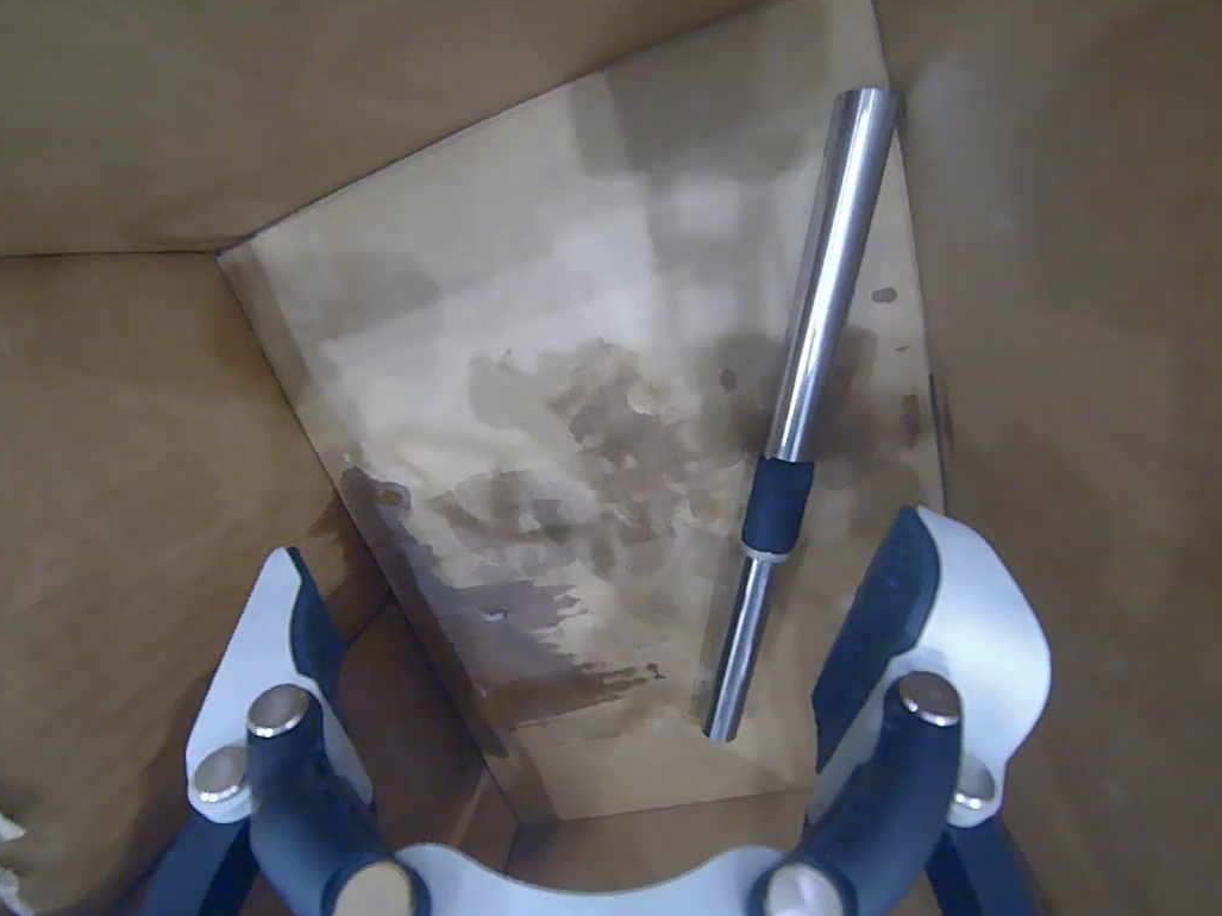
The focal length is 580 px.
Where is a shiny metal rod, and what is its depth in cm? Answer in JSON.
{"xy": [823, 315], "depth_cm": 16.5}
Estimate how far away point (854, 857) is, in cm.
6.1
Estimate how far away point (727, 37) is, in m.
0.154
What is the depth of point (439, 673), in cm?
25.8
